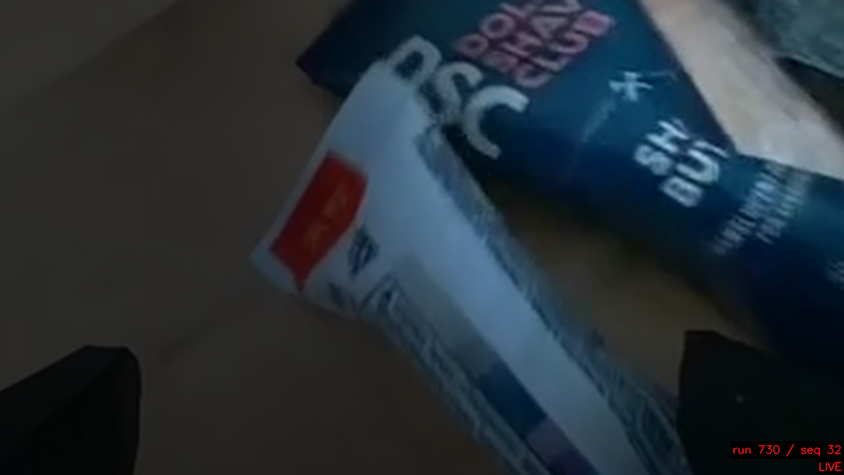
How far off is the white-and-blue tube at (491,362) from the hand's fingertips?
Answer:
15 millimetres
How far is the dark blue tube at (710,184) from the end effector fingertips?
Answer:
43 millimetres
